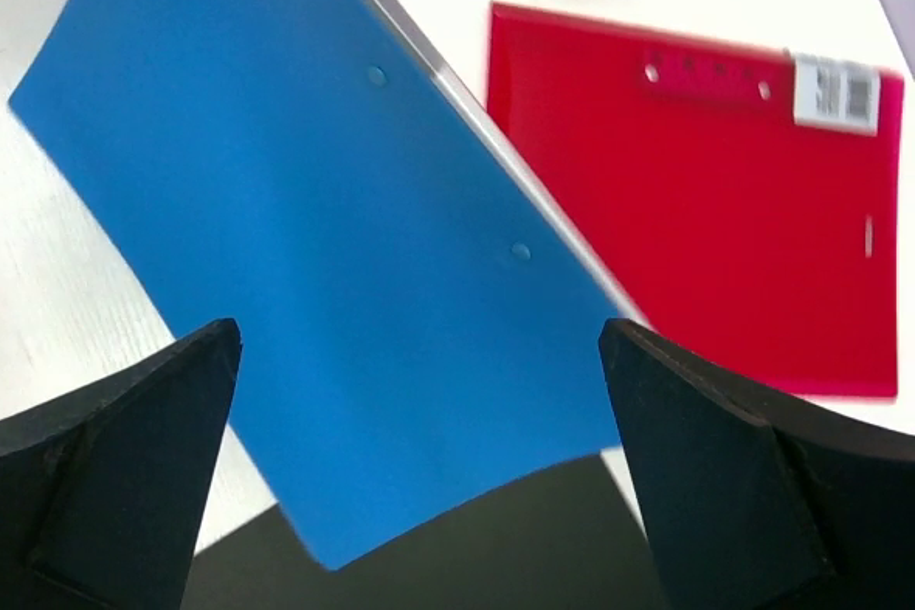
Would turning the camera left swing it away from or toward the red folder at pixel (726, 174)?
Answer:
away from
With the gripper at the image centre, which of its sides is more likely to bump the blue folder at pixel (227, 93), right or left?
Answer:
left
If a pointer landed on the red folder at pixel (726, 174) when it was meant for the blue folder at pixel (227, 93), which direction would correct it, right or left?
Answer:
left
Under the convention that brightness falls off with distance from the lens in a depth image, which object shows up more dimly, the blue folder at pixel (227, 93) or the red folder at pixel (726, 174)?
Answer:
the red folder
